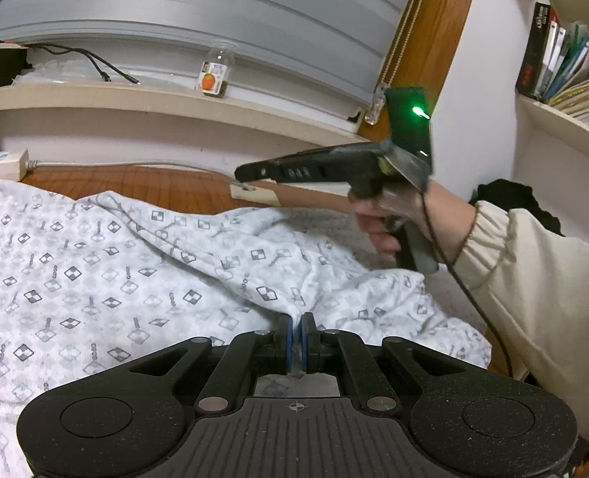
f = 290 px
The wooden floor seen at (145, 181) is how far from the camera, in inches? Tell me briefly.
About 12.3 inches.
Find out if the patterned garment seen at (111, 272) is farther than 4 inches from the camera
yes
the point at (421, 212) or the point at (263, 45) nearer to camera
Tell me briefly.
Should be the point at (421, 212).
